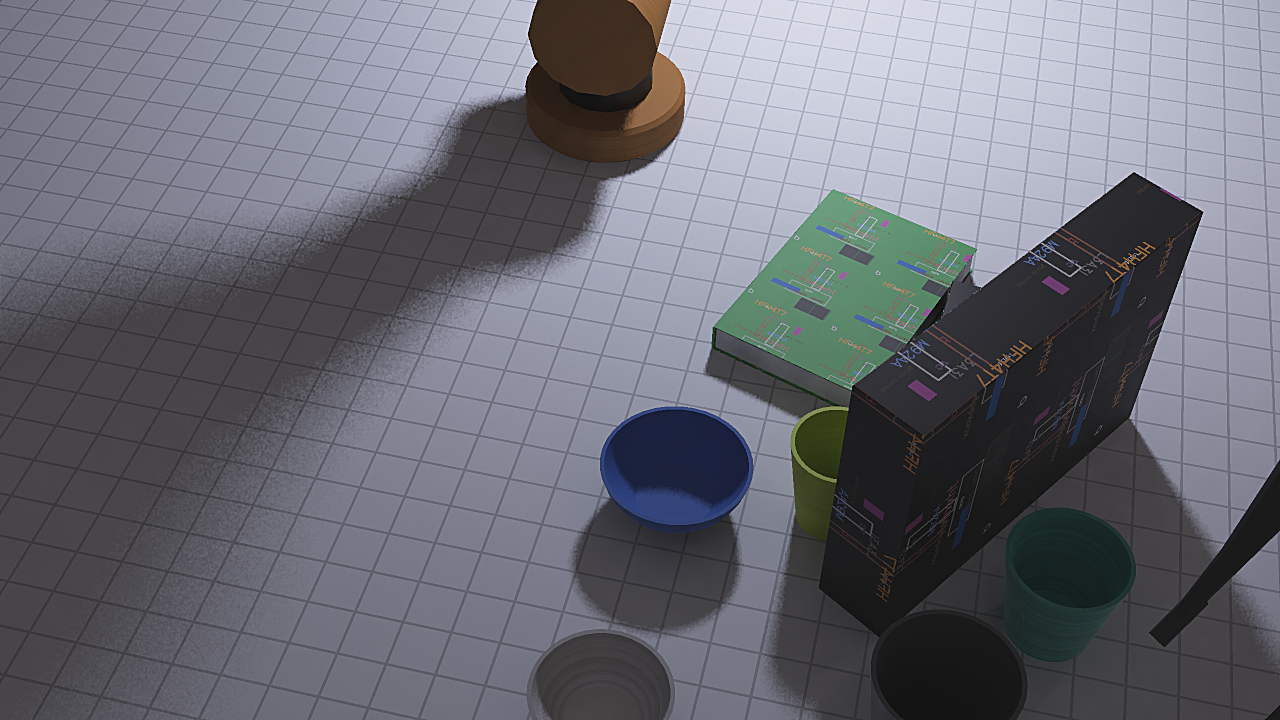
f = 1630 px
**Distance of the point at column 988, row 544 from the lens?
(1) 1138 mm (2) 383 mm (3) 660 mm (4) 1962 mm**
1

**Find the depth of the book at column 842, row 297.
(1) 1270 mm (2) 692 mm**
1

**For this photo, is the box at column 1000, row 400 or the bowl at column 676, row 468 closer to the camera?
(1) the bowl (2) the box**
2

**distance from the box at column 1000, row 400 to the book at column 842, row 297?
(1) 295 mm (2) 130 mm (3) 196 mm**
1

**How much farther into the scene does the point at column 781, row 232 lie than the point at column 848, row 605?
(1) 264 mm (2) 573 mm (3) 180 mm (4) 389 mm**
1

**Report the depth value at the cup at column 1063, row 575.
(1) 1816 mm (2) 1096 mm (3) 4990 mm (4) 3010 mm**
2

**What's the distance from my viewpoint to the point at column 1209, row 270?
(1) 1333 mm (2) 2421 mm (3) 4397 mm (4) 734 mm**
1

